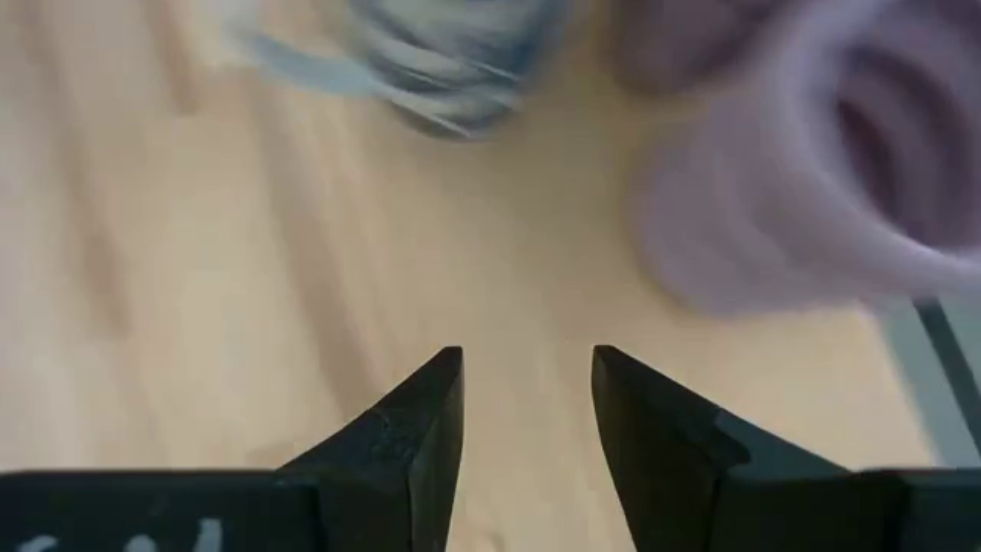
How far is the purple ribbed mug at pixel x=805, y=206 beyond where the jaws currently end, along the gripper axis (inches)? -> about 1.1 inches
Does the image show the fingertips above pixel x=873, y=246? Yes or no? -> no
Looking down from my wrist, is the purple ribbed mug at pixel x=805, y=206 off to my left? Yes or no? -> no
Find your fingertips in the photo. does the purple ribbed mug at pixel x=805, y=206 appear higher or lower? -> higher
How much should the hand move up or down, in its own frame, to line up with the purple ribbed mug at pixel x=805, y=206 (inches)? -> up 1.1 inches
